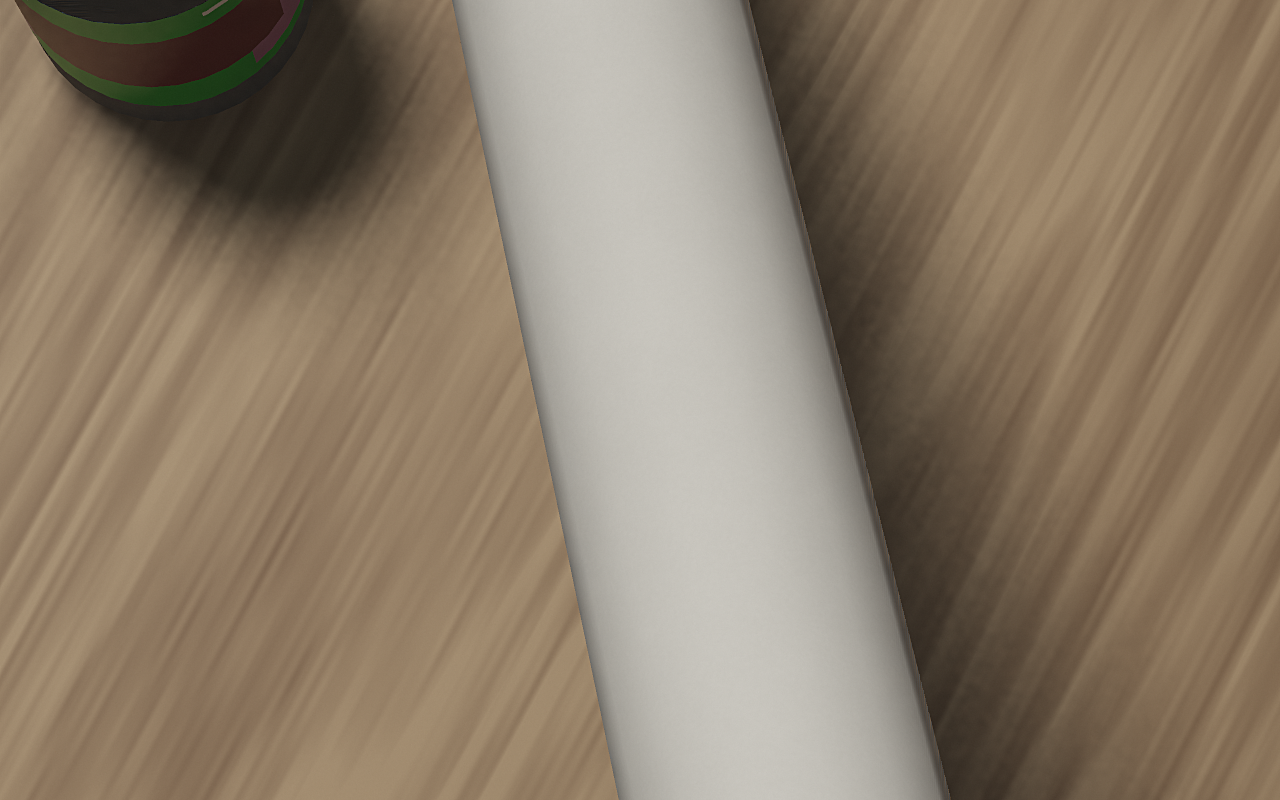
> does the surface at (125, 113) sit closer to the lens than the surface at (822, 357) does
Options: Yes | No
No
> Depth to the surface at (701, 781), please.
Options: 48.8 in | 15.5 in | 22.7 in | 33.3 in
22.7 in
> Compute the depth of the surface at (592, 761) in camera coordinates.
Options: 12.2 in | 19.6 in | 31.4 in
31.4 in
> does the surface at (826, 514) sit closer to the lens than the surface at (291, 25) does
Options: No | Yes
Yes
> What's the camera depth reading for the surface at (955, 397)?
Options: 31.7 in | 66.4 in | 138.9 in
31.7 in
